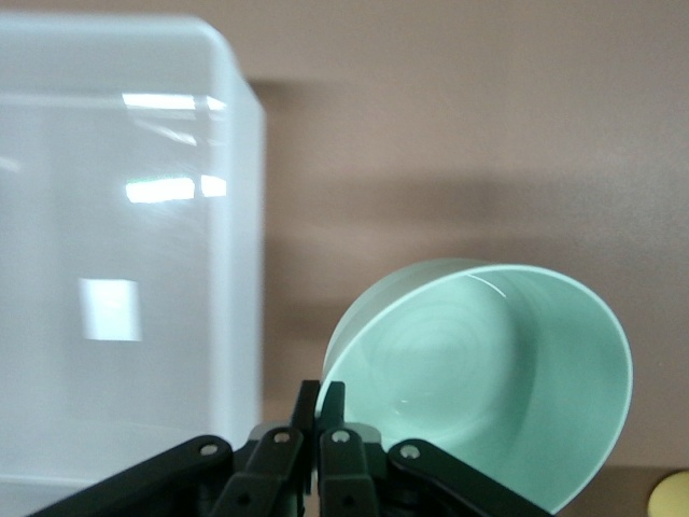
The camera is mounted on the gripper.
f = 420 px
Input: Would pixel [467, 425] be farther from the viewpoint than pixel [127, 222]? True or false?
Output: False.
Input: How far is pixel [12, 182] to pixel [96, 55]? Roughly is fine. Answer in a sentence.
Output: Measured point to point, pixel [12, 182] and pixel [96, 55] are 16 cm apart.
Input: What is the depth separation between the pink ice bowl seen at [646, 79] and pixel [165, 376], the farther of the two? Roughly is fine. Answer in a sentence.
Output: I can't spot any pink ice bowl.
